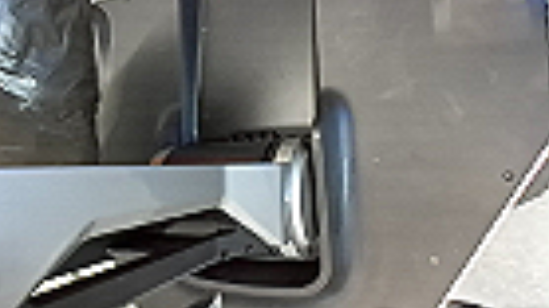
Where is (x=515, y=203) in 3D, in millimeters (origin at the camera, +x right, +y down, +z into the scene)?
(226, 46, 329)

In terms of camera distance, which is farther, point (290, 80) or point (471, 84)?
point (290, 80)

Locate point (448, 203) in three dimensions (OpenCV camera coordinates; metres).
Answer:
(0.172, 0.049, 0.350)

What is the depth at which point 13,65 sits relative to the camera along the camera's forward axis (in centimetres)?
28.7

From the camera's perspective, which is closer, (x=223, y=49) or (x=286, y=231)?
(x=286, y=231)

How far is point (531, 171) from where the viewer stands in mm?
326

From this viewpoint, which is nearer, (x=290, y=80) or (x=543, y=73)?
(x=543, y=73)

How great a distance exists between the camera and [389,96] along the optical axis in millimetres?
377

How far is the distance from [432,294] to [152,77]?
44.1cm

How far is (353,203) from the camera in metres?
0.38

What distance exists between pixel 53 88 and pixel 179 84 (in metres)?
0.20

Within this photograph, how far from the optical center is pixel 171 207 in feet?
0.72

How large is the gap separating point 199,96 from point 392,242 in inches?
12.41

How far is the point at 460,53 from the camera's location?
0.35 metres

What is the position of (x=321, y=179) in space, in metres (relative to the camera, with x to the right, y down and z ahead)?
(0.049, 0.026, 0.368)

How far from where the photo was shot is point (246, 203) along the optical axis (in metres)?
0.29

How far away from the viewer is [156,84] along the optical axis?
19.87 inches

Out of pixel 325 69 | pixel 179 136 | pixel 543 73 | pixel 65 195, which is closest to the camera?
pixel 65 195

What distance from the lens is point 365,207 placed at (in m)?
0.38

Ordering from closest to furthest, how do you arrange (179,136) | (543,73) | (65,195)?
(65,195)
(543,73)
(179,136)

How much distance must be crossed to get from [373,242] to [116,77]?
0.43 meters

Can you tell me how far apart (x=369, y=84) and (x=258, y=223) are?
0.645 feet

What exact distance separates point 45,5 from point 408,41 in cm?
34.1
